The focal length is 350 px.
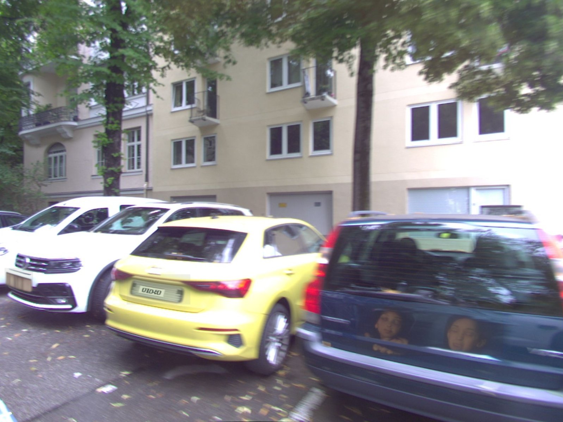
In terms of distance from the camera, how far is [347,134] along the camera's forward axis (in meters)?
13.3

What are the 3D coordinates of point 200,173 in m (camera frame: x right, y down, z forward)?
(-3.83, -1.70, 16.30)

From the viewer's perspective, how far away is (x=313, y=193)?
1395cm

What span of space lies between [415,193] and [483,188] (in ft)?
6.33

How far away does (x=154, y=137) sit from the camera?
17.7m

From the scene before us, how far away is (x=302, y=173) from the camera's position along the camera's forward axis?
1402 centimetres

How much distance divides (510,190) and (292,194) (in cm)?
717

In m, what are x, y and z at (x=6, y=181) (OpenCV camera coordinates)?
(-10.48, -1.09, 12.60)

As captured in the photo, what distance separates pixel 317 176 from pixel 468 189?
504cm

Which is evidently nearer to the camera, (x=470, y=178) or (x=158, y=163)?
(x=470, y=178)

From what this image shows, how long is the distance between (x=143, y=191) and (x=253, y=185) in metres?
6.60

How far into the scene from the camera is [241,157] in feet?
50.3

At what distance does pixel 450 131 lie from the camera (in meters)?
15.3

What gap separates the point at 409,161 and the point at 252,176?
20.3 ft

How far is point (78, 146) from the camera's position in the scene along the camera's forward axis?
20752 mm

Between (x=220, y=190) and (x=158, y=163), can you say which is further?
(x=158, y=163)

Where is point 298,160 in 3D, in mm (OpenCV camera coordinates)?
(648, -1948, 14119)

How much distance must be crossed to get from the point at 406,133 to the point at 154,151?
1203 cm

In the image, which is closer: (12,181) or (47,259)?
(47,259)

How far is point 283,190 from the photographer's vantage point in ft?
47.1

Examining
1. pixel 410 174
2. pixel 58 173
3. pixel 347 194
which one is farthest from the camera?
pixel 58 173

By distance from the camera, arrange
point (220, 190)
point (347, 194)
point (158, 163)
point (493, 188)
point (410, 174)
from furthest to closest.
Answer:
point (158, 163), point (220, 190), point (347, 194), point (410, 174), point (493, 188)

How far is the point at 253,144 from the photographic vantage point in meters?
15.1
